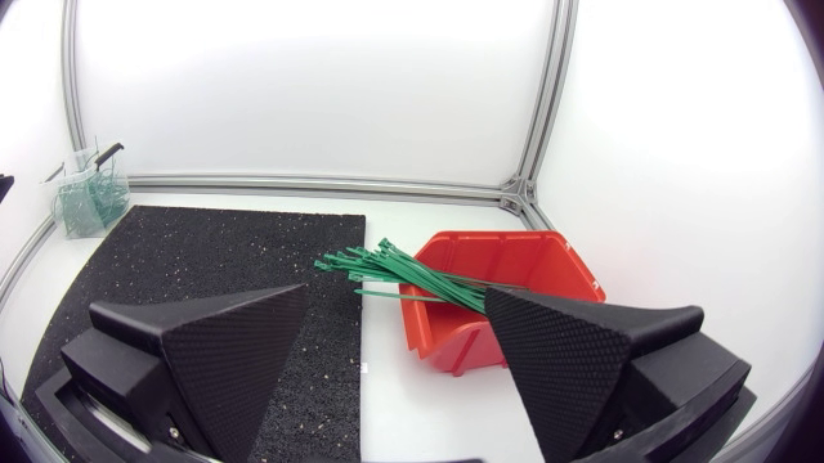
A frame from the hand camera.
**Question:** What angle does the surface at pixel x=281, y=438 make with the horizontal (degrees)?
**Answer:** about 1°

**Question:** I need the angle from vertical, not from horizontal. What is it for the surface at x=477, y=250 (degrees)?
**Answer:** about 3°

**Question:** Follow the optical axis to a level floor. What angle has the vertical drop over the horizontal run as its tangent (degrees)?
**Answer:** about 37°

